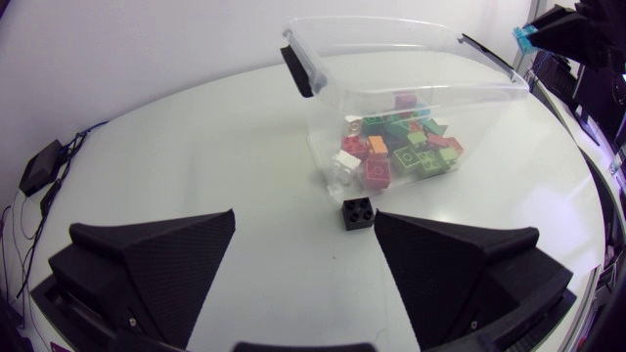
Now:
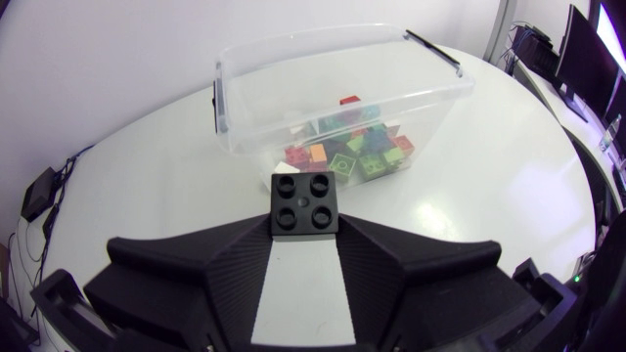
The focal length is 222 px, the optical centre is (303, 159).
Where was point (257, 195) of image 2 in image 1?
[306, 185]
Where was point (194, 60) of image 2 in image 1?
[232, 42]
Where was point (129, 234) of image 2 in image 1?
[141, 218]
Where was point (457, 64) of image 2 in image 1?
[511, 69]
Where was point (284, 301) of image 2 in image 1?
[336, 307]
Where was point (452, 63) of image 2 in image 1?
[506, 68]
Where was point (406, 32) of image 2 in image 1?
[461, 35]
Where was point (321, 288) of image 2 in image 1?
[378, 292]
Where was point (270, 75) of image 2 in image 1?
[332, 57]
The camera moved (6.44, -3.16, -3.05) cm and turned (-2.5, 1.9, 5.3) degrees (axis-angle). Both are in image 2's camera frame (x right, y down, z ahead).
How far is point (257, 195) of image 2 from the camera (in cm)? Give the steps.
In image 1: (306, 185)
Lens distortion: small
Corrected for the turn = (306, 185) rotated by (2.5, -1.9, -5.3) degrees = (301, 175)
Disparity in x = 301 − 257 = 44 px
Pixels from centre = 301 − 303 = -2 px
Depth = (focal length × move right − pixels from centre × move ahead) ÷ disparity = (222 × 6.44 − (-2) × (-3.05)) ÷ 44 = (1429.68 − 6.1) ÷ 44 = 1423.58 ÷ 44 = 32.4 cm
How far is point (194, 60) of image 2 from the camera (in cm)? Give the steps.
In image 1: (232, 42)
Lens distortion: too large to triangulate
Estimated depth ≈ 46.0 cm
